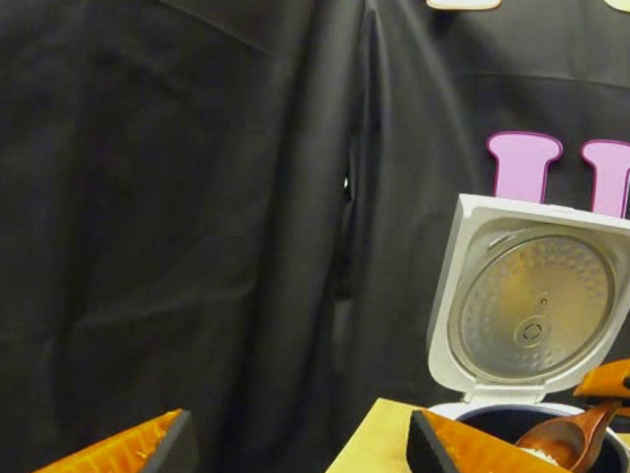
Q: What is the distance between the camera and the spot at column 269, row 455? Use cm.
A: 74.1 centimeters.
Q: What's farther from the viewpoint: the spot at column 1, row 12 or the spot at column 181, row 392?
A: The spot at column 181, row 392.
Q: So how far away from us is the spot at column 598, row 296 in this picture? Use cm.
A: 38.5 centimeters.
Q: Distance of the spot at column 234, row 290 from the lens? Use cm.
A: 58.0 centimeters.
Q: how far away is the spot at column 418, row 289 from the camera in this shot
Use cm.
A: 83.4 centimeters.
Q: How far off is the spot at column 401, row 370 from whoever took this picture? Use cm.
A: 84.1 centimeters.
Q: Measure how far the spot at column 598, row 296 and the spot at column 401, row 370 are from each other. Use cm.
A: 53.3 centimeters.
